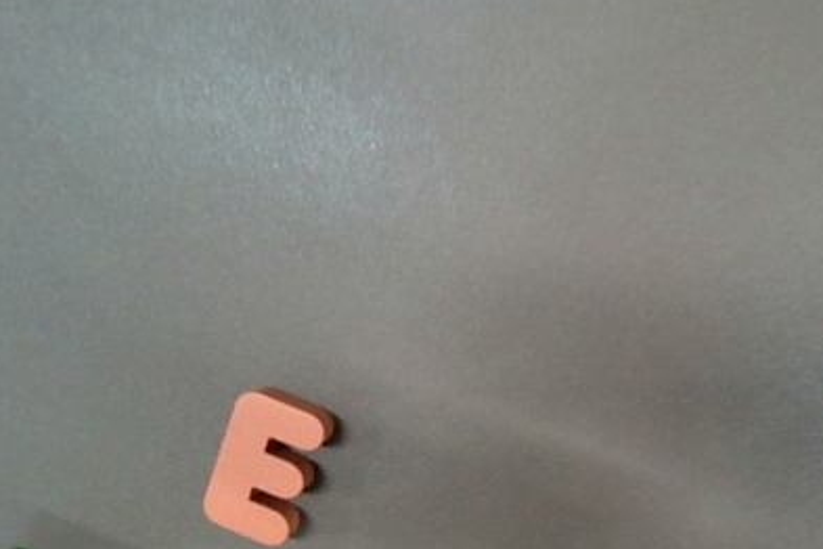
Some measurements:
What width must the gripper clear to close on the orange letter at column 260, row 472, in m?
0.021 m.

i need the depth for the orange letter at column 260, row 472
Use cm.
17.9 cm.

